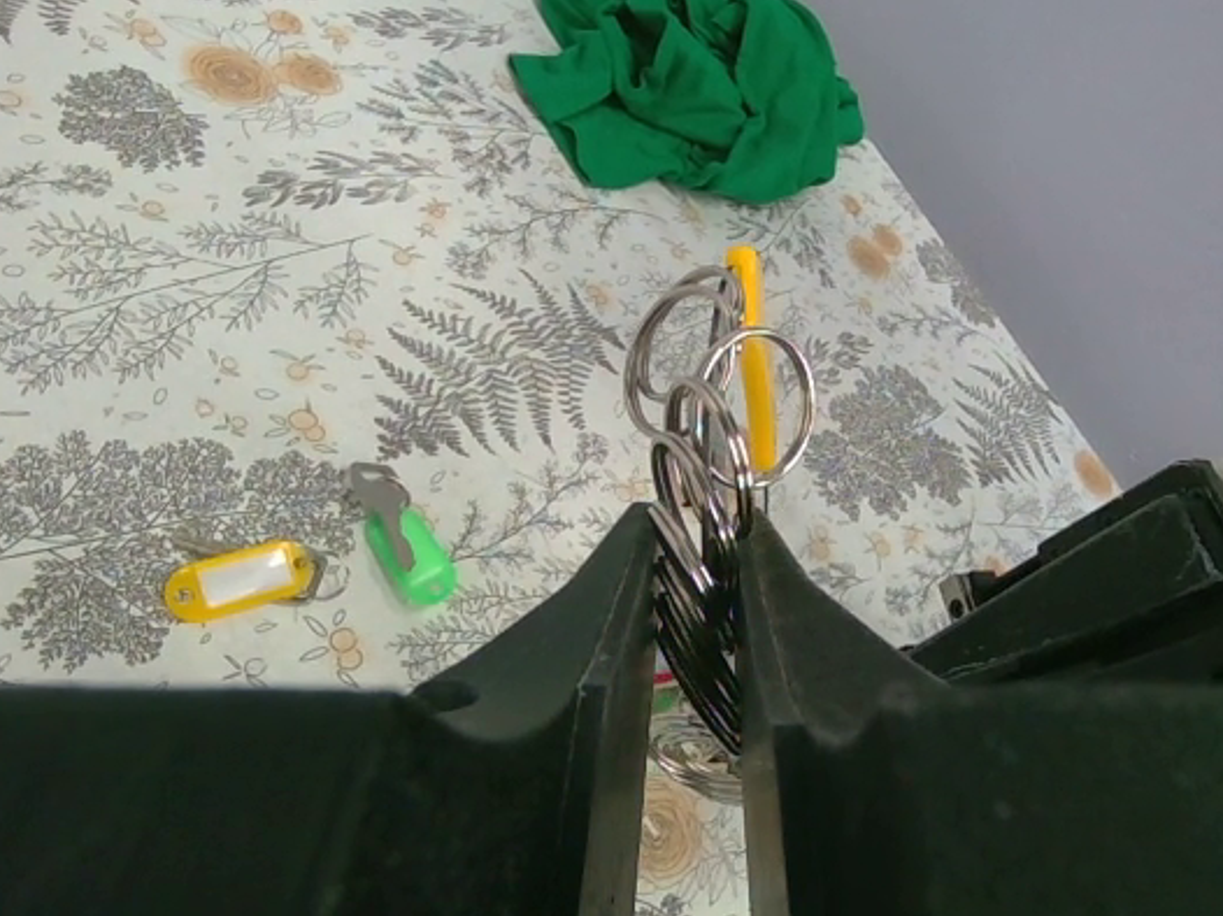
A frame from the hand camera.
Robot gripper fingers open to 9 mm: is the yellow tag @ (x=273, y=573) narrow enough to fit between them? True or false?
=> false
camera fixed. does the green-tagged key move left or right to get centred horizontally?
=> right
